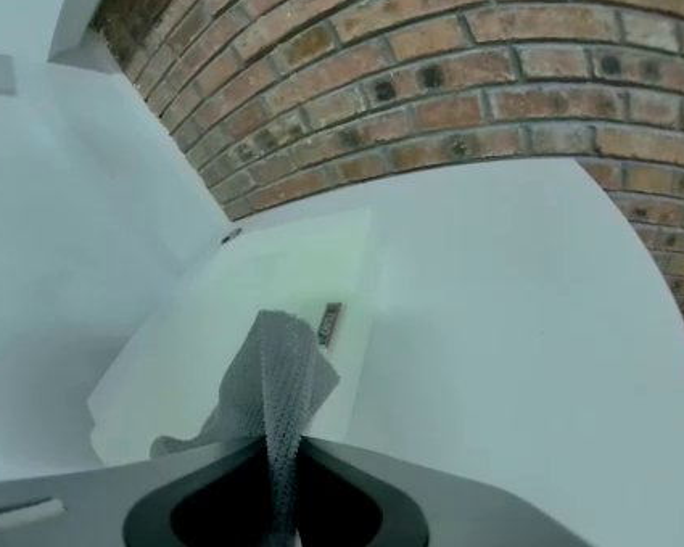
[request] Checking: how far is the cloth at column 274, row 398 from my camera right now? Roughly is fine. Tell me briefly.
[reply] It's about 86 mm away.
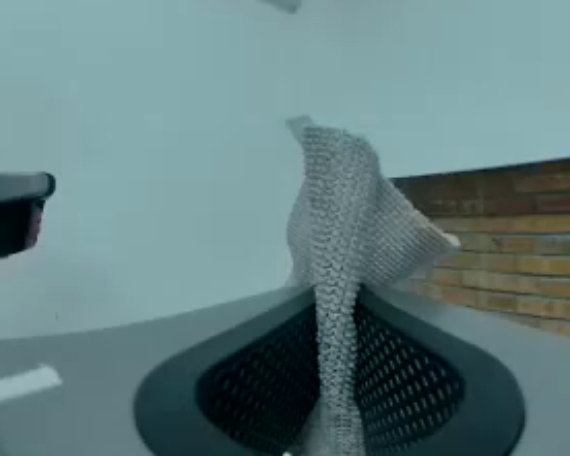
[request] Checking: how far is the cloth at column 343, row 207 from my camera right now? Roughly is fine. Tell me briefly.
[reply] It's about 96 mm away.
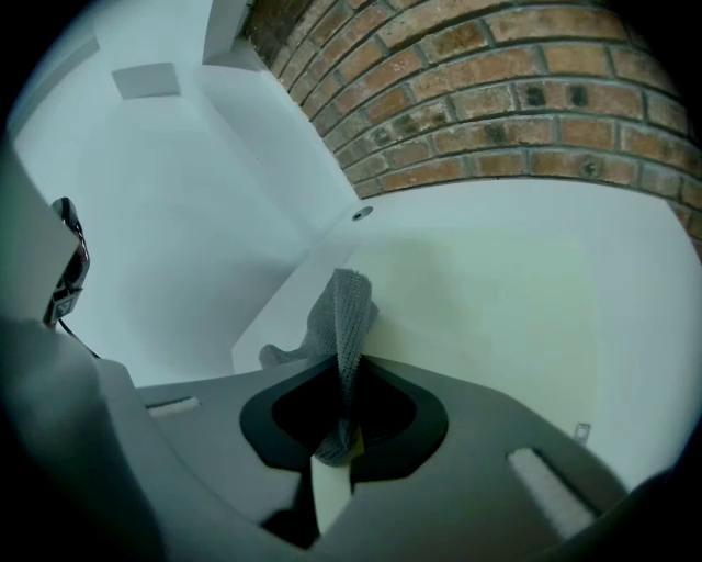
[request] Checking: how far is the pale yellow flat board at column 494, row 318 from my camera right now? Roughly is fine. Tell me briefly.
[reply] It's about 129 mm away.
